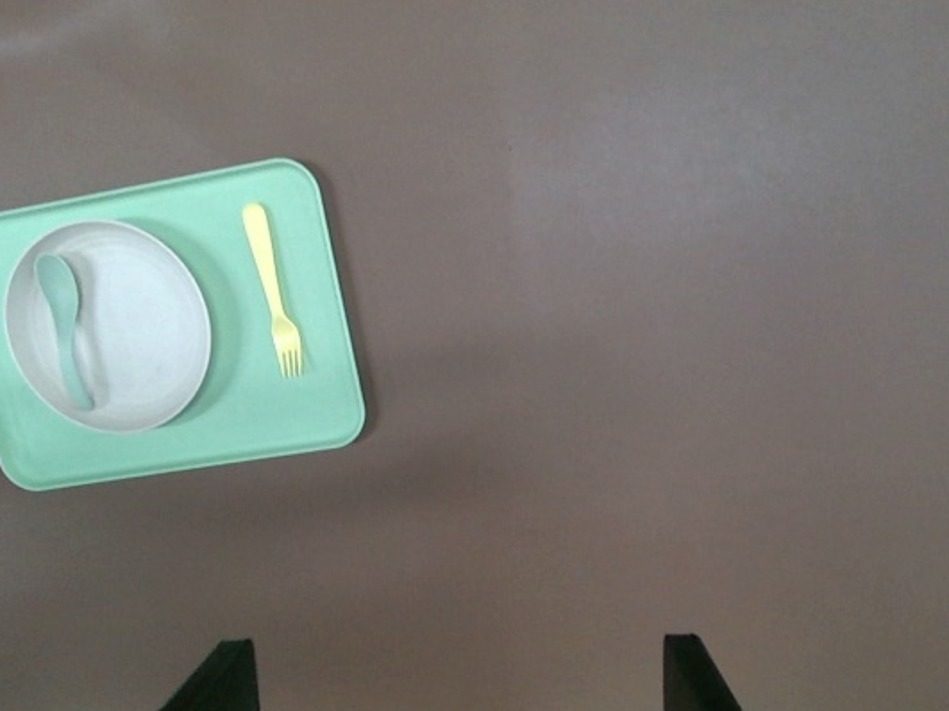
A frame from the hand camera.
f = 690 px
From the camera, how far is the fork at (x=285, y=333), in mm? I'd say 641mm.
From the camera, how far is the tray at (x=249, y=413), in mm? I'd say 661mm.
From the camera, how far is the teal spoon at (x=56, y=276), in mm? I'd say 629mm.
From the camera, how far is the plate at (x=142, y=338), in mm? I'd say 652mm.
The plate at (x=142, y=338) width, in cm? 18.8cm wide.
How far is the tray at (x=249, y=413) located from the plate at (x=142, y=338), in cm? ~12.3cm
